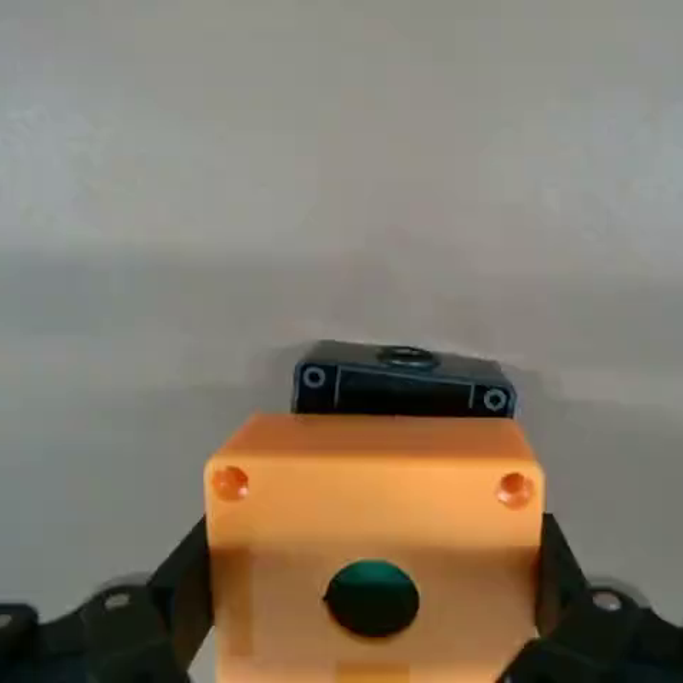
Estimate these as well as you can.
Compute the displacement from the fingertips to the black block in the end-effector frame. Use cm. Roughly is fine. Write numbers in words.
Right: one centimetre, then up: four centimetres, then forward: two centimetres
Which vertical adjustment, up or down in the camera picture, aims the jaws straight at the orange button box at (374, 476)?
Up
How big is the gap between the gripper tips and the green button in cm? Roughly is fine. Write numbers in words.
Three centimetres
